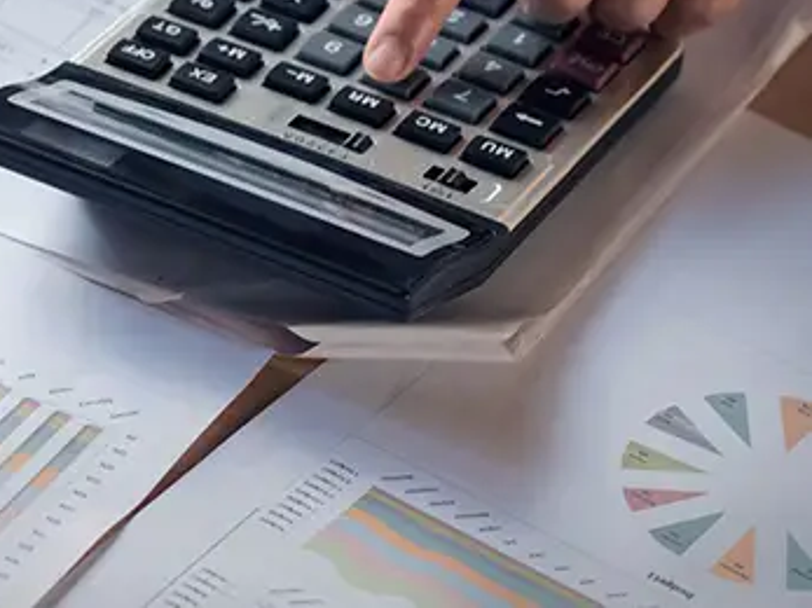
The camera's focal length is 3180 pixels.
Question: I need to know which is larger in reality, the calculator button at pixel [609, 45] or the calculator display screen.
Answer: calculator display screen

